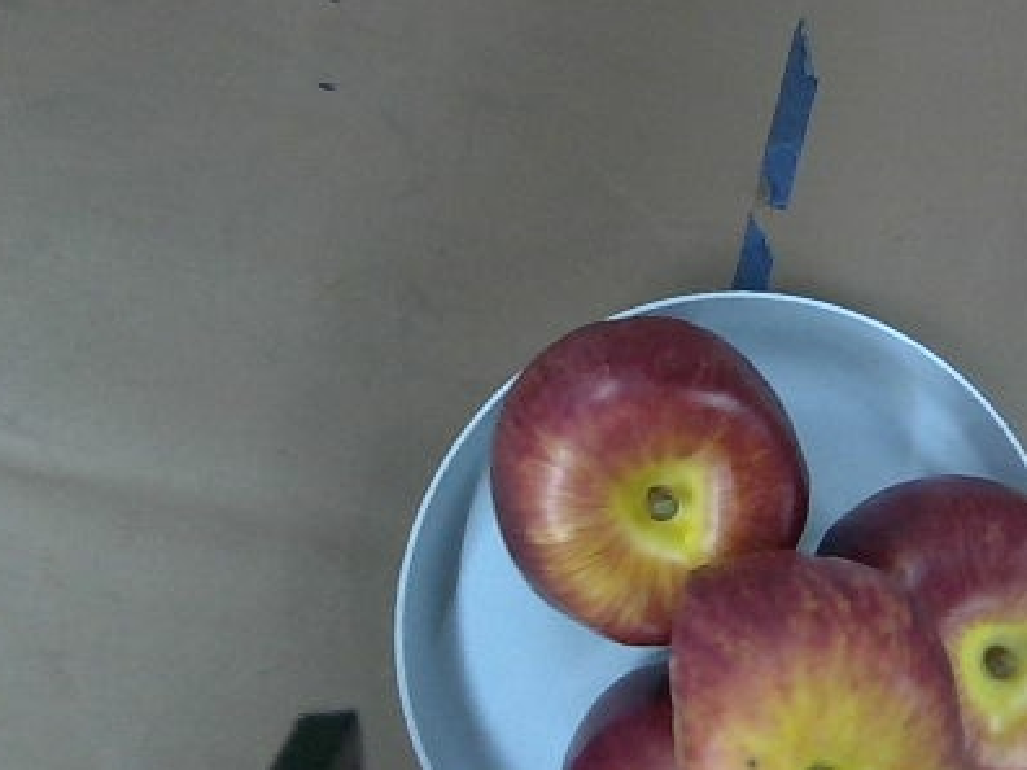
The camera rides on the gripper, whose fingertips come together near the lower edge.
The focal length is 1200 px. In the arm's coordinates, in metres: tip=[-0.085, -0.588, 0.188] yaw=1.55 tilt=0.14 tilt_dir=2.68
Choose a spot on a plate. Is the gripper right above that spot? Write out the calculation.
Plate: at (501, 675)
Spot straight below the gripper: (682, 626)
Error right in the picture ≈ -0.040 m
Error up in the picture ≈ -0.039 m
Picture right, in the arm's axes = (cos(yaw), sin(yaw)) = (cos(1.55), sin(1.55)) = (0.021, 1.000)
Picture up, in the arm's axes = (-sin(yaw), cos(yaw)) = (-1.000, 0.021)
Move = error right · picture right + error up · picture up = -0.040 · (0.021, 1.000) + (-0.039) · (-1.000, 0.021) = (0.038, -0.041) m
Target = tip + move = (-0.085, -0.588) + (0.038, -0.041) = (-0.047, -0.629) m
Distance to move = √(0.038² + (-0.041)²) = 0.056 m
Lined up (within 0.02 m)? 0.056 ≥ 0.02, so no
